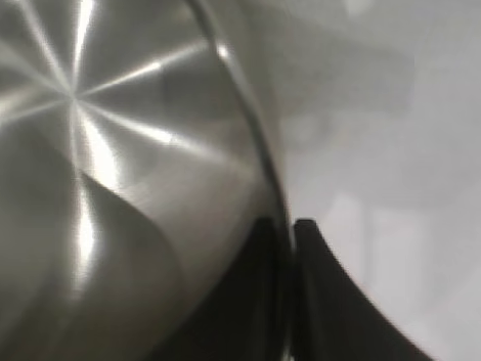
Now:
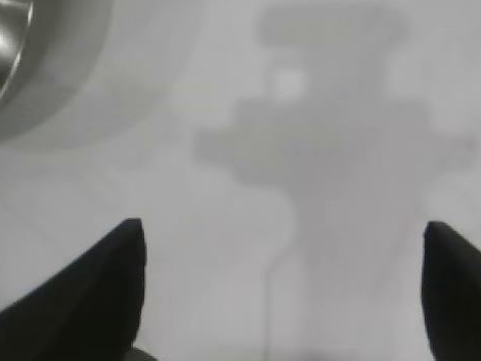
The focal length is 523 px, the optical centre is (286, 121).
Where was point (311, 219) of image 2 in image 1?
out of view
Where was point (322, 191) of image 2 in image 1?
out of view
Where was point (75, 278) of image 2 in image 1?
on the gripper
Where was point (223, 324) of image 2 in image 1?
out of view
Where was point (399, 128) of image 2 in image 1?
out of view
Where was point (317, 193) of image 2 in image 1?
out of view
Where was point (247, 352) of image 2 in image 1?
out of view
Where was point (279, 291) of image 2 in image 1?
out of view
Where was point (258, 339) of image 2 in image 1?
out of view
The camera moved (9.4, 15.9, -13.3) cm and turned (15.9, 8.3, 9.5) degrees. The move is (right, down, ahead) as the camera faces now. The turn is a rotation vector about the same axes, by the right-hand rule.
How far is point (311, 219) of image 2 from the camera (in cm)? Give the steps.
In image 1: out of view, so can't triangulate
Depth by eye ≈ 34.5 cm
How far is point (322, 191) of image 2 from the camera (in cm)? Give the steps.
In image 1: out of view, so can't triangulate
Depth by eye ≈ 34.3 cm
